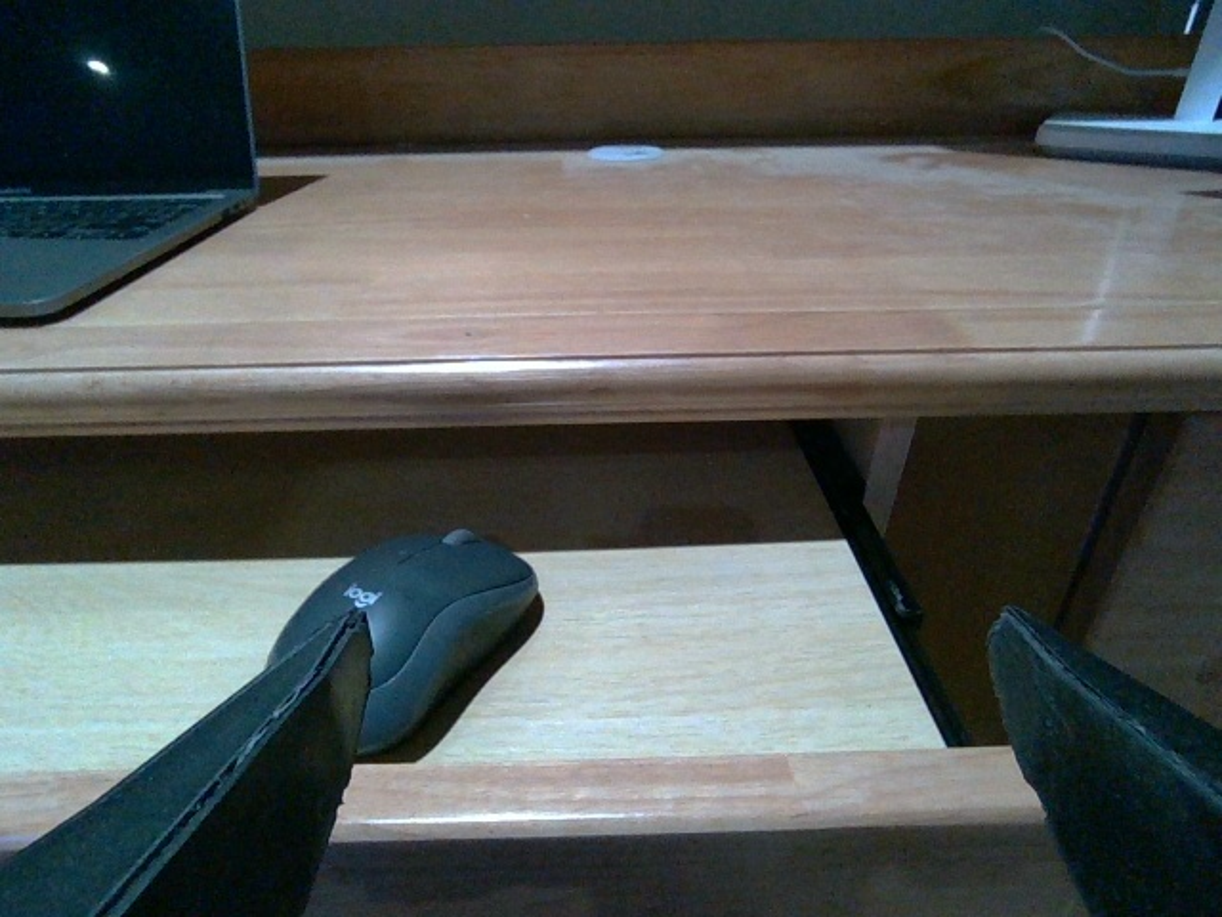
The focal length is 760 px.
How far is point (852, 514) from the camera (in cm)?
31.7
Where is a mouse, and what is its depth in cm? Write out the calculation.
Location: (411, 612)
Edges: (348, 562), (459, 673)
Apparent size = sqrt((459 - 348)^2 + (673 - 562)^2) = 157 px
True size: about 4.9 cm
Distance from the camera = focal length * true size / apparent size = 760 * 4.9 / 157 = 23.7 cm
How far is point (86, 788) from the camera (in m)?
0.188
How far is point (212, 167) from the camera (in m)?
0.492
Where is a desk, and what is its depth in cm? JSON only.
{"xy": [669, 230], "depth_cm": 43.1}
